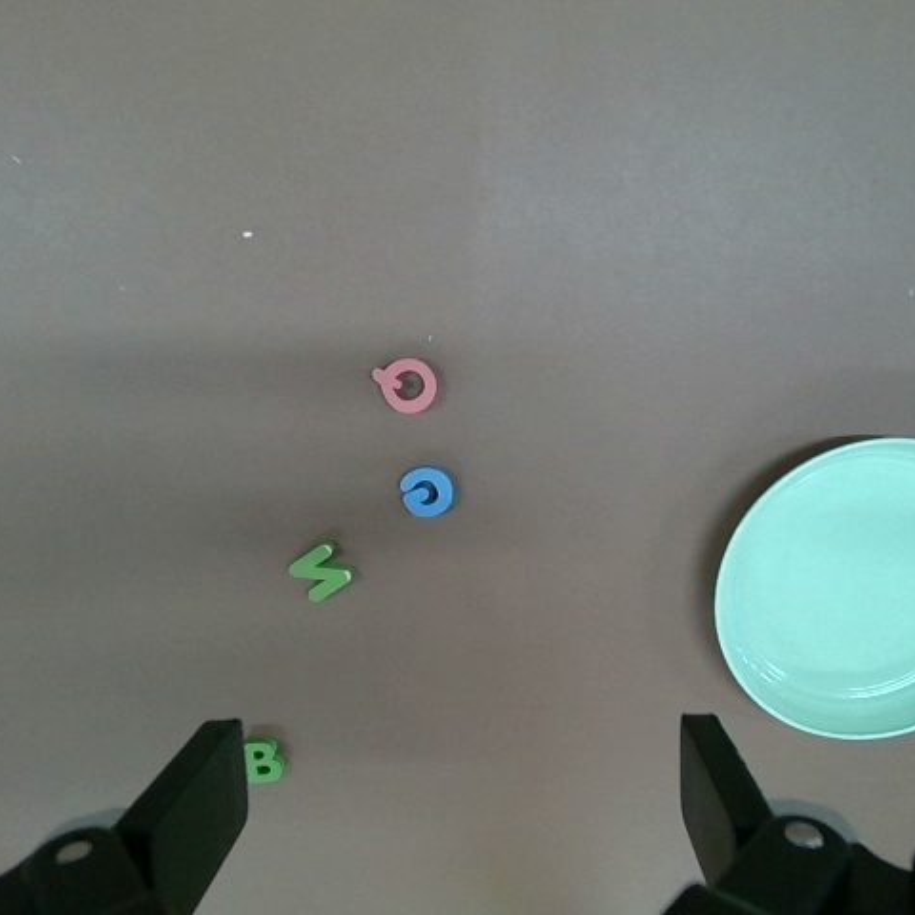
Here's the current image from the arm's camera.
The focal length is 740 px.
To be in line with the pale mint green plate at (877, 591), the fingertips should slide 248 mm right.
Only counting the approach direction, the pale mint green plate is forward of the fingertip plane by 298 mm.
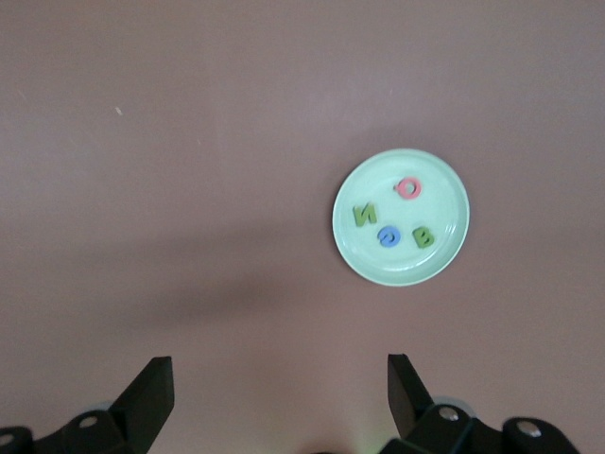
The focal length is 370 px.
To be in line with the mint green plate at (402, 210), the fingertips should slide 159 mm right.
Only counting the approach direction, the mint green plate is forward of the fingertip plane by 385 mm.
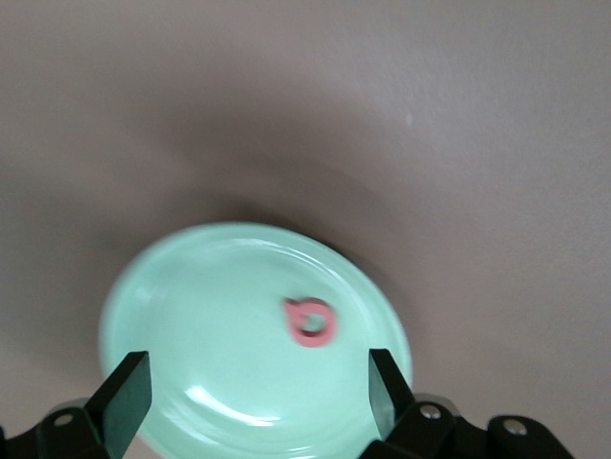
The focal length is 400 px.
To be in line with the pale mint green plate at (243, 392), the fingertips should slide 18 mm left.
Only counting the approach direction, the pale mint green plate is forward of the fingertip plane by 110 mm.
